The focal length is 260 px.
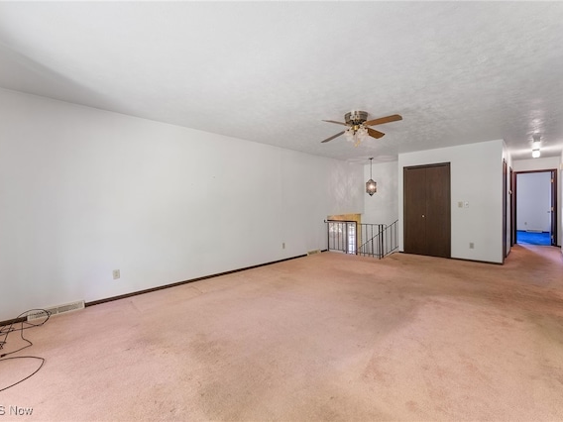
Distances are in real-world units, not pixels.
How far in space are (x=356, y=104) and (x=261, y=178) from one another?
2694 mm

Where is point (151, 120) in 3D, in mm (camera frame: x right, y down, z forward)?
(-1934, -1357, 3925)

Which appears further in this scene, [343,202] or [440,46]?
[343,202]

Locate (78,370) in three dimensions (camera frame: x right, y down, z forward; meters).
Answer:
(-1.57, 1.25, 2.08)

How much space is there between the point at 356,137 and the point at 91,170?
353 centimetres

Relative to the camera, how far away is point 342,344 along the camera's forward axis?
2.28 metres

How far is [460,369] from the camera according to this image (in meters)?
1.85

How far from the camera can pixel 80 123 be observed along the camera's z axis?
3.39 m

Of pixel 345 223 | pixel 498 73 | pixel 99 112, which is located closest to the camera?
pixel 498 73

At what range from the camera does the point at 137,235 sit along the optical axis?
3.81 metres

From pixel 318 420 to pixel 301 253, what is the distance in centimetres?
481

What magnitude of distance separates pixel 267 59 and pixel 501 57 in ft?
6.68

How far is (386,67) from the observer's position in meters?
2.33

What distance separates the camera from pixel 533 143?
497 cm

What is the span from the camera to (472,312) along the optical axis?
2.80 m

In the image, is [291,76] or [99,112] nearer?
[291,76]

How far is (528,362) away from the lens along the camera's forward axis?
1898 millimetres

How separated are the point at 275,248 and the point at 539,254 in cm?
639

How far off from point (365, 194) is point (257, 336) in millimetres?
6851

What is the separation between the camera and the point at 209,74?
2536 millimetres

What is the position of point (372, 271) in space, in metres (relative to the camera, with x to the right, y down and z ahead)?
(1.69, 1.13, 4.65)

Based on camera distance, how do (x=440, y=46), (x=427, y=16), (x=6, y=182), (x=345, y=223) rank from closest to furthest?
(x=427, y=16) < (x=440, y=46) < (x=6, y=182) < (x=345, y=223)

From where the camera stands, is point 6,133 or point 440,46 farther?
point 6,133
